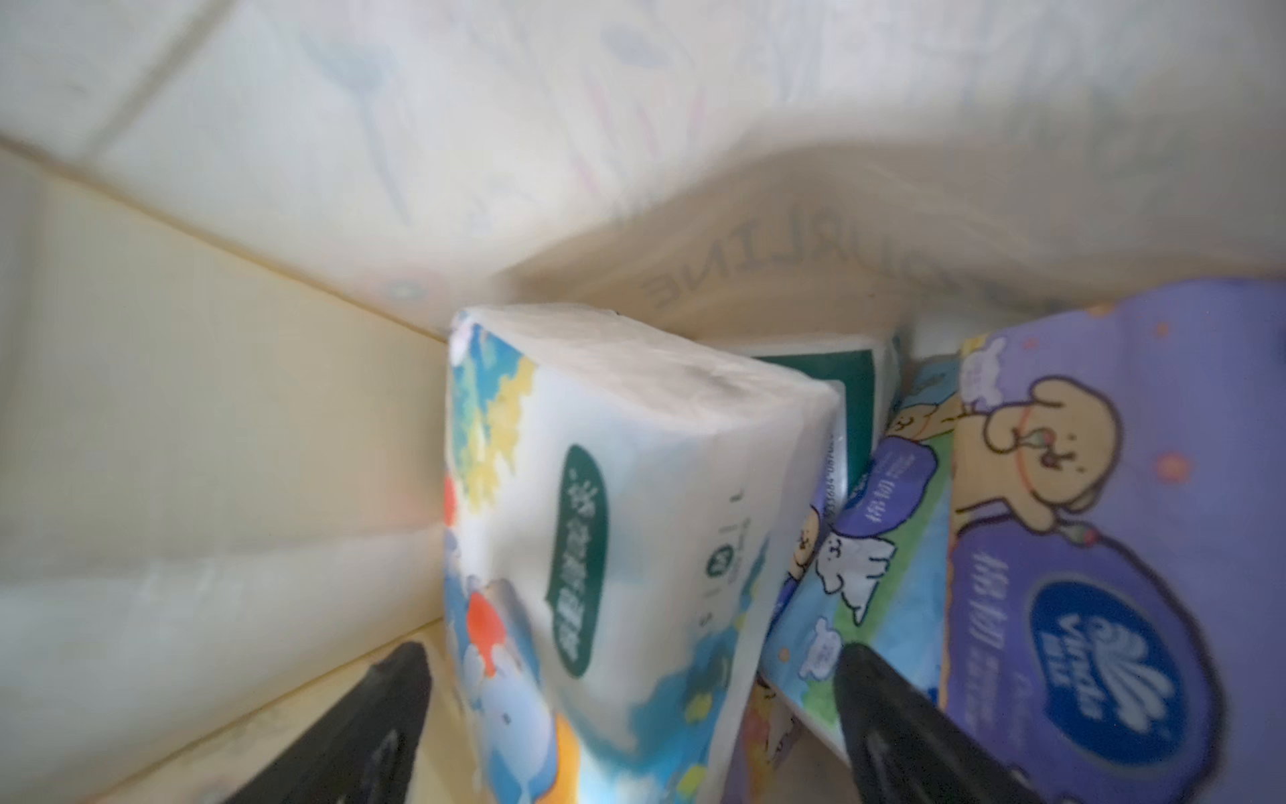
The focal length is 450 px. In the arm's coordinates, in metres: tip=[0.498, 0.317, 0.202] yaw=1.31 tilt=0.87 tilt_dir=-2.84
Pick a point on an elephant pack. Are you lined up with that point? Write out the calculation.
Elephant pack: pixel (611, 530)
Spot straight below the gripper: (631, 662)
Error right in the image ~ 0.010 m (measured in the arm's xy plane; from this camera angle, the point appears left of the landing spot)
Error up in the image ~ 0.026 m
Image right, in the arm's axes = (cos(yaw), sin(yaw)) = (cos(1.31), sin(1.31)) = (0.258, 0.966)
Image up, in the arm's axes = (-sin(yaw), cos(yaw)) = (-0.966, 0.258)
Move = error right * image right + error up * image up = 0.010 * (0.258, 0.966) + 0.026 * (-0.966, 0.258) = (-0.023, 0.016) m
New position = tip + move = (0.498, 0.317) + (-0.023, 0.016) = (0.475, 0.333) m
Length of the move = sqrt((-0.023)**2 + 0.016**2) = 0.028 m
Lined up (within 0.02 m)? 0.028 >= 0.02, so no
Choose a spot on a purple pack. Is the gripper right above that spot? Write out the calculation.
Purple pack: pixel (1114, 557)
Spot straight below the gripper: (631, 662)
Error right in the image ~ 0.083 m
Error up in the image ~ 0.022 m
Image right, in the arm's axes = (cos(yaw), sin(yaw)) = (cos(1.31), sin(1.31)) = (0.258, 0.966)
Image up, in the arm's axes = (-sin(yaw), cos(yaw)) = (-0.966, 0.258)
Move = error right * image right + error up * image up = 0.083 * (0.258, 0.966) + 0.022 * (-0.966, 0.258) = (0.000, 0.086) m
New position = tip + move = (0.498, 0.317) + (0.000, 0.086) = (0.498, 0.403) m
Length of the move = sqrt(0.000**2 + 0.086**2) = 0.086 m
Lined up (within 0.02 m)? 0.086 >= 0.02, so no
